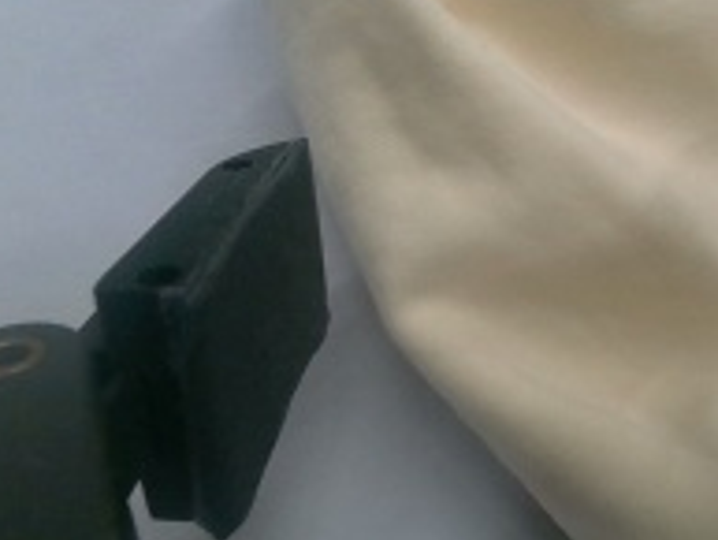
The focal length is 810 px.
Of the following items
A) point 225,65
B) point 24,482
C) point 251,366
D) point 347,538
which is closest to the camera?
point 24,482

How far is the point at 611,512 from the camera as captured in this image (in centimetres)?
9.1

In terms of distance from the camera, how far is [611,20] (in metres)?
0.10

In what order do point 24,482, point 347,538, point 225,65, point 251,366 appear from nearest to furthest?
point 24,482 → point 251,366 → point 347,538 → point 225,65

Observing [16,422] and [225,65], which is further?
[225,65]

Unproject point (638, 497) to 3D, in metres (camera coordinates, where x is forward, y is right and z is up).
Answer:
(0.090, 0.033, -0.027)

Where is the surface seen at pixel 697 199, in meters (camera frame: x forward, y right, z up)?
(0.095, 0.042, 0.009)

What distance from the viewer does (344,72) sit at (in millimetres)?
95

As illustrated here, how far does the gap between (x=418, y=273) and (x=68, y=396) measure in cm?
3.8

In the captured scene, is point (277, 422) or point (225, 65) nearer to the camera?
point (277, 422)

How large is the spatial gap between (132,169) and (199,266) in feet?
0.20

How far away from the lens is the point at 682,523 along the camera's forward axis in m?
0.09

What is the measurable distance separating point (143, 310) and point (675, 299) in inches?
2.43

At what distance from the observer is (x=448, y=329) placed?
9.3 cm

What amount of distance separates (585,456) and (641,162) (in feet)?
0.12

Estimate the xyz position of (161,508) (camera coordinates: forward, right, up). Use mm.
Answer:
(85, -19, -24)

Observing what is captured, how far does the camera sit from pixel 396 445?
0.12 metres

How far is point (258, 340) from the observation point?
91 mm

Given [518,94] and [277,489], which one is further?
[277,489]

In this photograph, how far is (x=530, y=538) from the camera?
0.378 ft

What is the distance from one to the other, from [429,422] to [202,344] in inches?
2.08

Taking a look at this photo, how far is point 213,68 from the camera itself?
14.6 centimetres

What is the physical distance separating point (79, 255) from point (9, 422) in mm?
61
